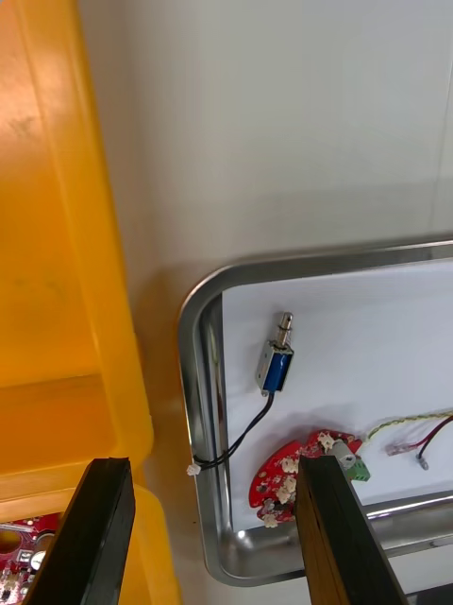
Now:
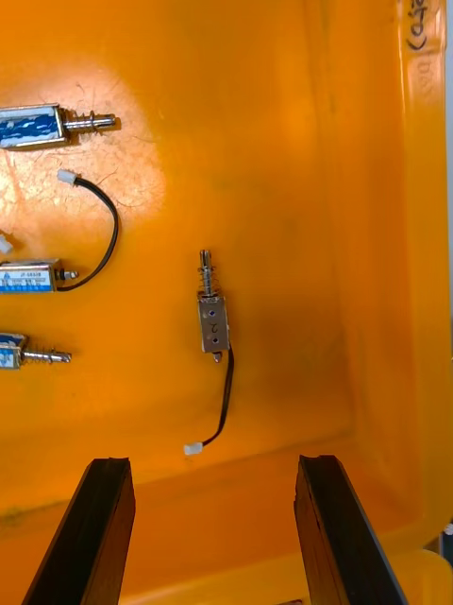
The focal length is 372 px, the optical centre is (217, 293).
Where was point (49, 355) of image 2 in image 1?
out of view
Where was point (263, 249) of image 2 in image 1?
out of view
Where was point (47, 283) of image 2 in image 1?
out of view
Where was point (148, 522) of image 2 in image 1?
out of view
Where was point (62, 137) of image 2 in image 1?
out of view
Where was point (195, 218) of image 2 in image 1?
out of view
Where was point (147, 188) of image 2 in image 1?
out of view
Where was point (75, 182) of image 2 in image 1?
out of view
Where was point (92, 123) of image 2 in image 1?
out of view
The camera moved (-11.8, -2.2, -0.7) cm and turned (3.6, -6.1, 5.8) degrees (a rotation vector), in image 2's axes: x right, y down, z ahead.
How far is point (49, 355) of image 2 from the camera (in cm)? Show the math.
In image 1: out of view, so can't triangulate
Depth by eye ≈ 19.4 cm
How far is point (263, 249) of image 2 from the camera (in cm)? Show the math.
In image 1: out of view, so can't triangulate
Depth by eye ≈ 19.7 cm
